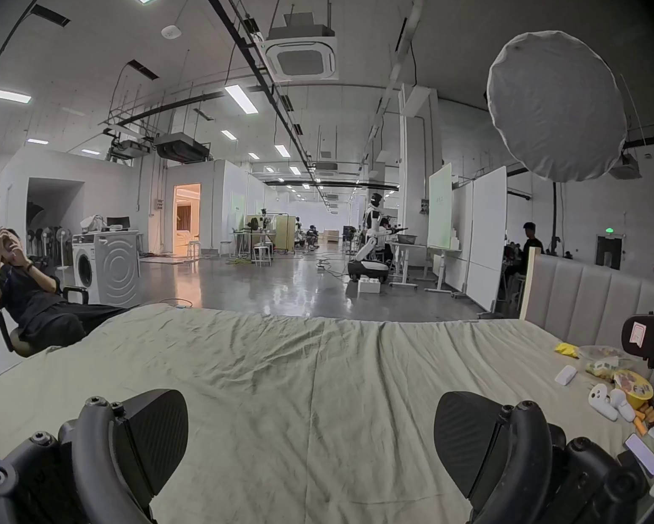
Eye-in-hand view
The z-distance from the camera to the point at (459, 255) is 360 centimeters.
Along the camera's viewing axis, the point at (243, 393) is 46 centimeters out.
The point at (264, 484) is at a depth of 25 centimeters.
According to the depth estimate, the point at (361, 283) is 349 centimeters from the camera.
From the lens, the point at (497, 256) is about 241 centimeters away.
